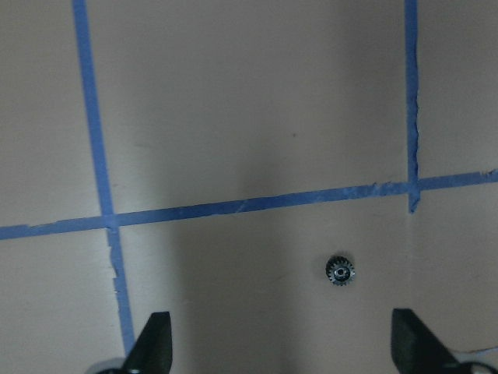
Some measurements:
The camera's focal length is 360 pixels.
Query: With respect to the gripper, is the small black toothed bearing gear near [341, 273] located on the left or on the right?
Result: right
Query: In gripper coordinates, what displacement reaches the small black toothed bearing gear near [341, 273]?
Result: 60 mm right / 27 mm down / 133 mm forward
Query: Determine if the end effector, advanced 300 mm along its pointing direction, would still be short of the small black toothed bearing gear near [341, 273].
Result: nope
